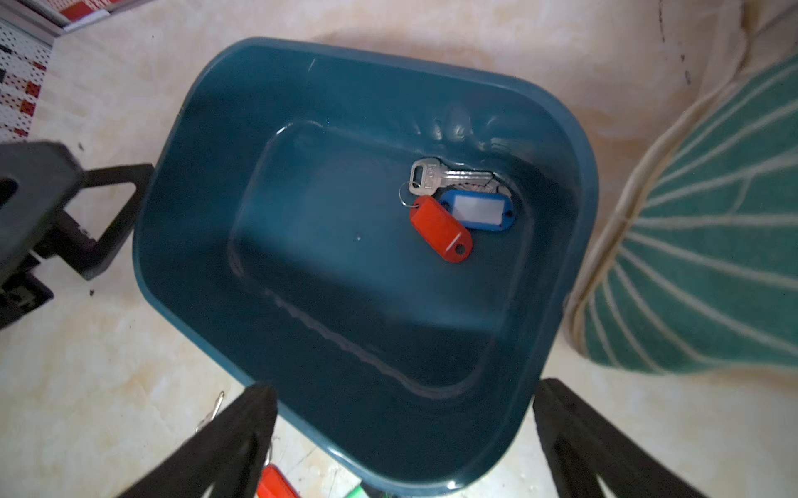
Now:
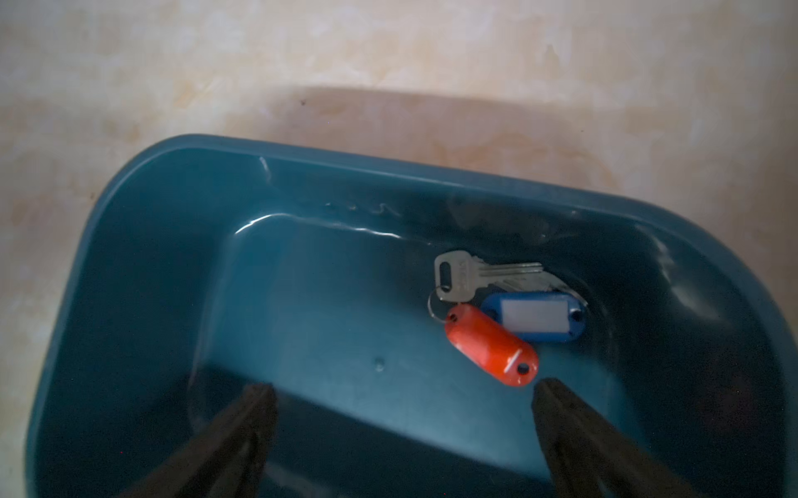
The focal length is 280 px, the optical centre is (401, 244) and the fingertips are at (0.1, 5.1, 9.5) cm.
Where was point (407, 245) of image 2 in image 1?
[395, 152]
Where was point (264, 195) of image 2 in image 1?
[302, 100]
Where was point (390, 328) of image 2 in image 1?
[371, 212]
